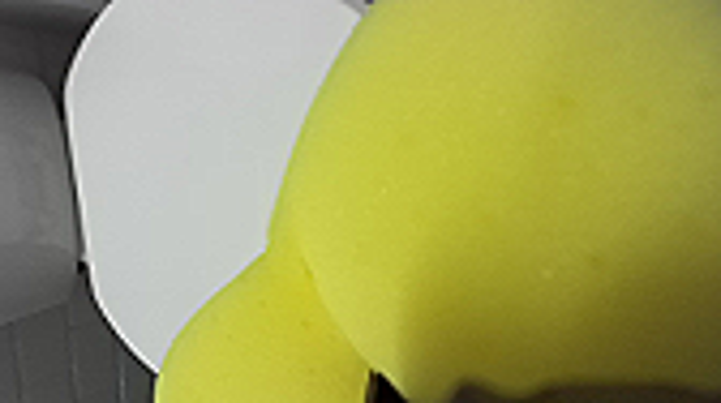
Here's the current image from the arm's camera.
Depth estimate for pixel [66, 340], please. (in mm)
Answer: 710 millimetres
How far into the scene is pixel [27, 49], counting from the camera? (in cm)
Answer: 60.4 centimetres
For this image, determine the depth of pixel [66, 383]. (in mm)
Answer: 720 millimetres
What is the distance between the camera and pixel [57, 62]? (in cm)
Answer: 63.6 centimetres
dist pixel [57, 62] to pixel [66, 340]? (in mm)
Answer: 512 millimetres
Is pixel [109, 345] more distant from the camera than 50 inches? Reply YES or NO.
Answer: NO
